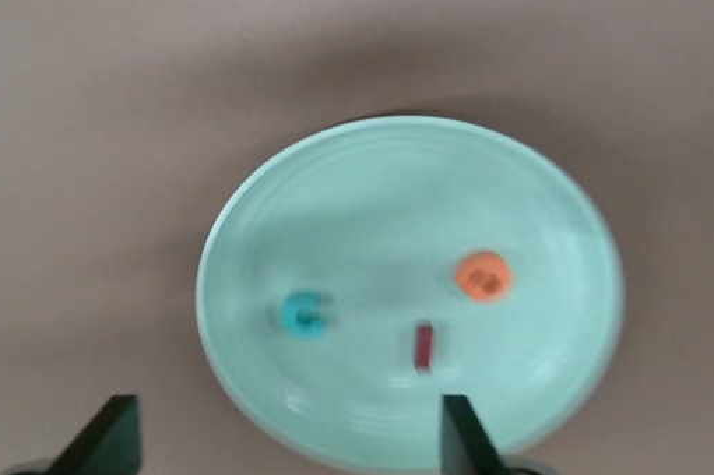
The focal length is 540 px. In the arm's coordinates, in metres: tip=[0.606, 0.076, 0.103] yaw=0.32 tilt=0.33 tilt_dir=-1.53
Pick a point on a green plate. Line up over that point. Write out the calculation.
Green plate: pixel (341, 240)
Where the gripper would land: (324, 243)
Error right in the picture ≈ 0.008 m
Error up in the picture ≈ 0.002 m
Picture right, in the arm's axes = (cos(yaw), sin(yaw)) = (cos(0.32), sin(0.32)) = (0.949, 0.315)
Picture up, in the arm's axes = (-sin(yaw), cos(yaw)) = (-0.315, 0.949)
Move = error right · picture right + error up · picture up = 0.008 · (0.949, 0.315) + 0.002 · (-0.315, 0.949) = (0.007, 0.004) m
Target = tip + move = (0.606, 0.076) + (0.007, 0.004) = (0.613, 0.080) m
Length of the move = √(0.007² + 0.004²) = 0.008 m
Lined up before the move (within 0.02 m)? 0.008 < 0.02, so yes
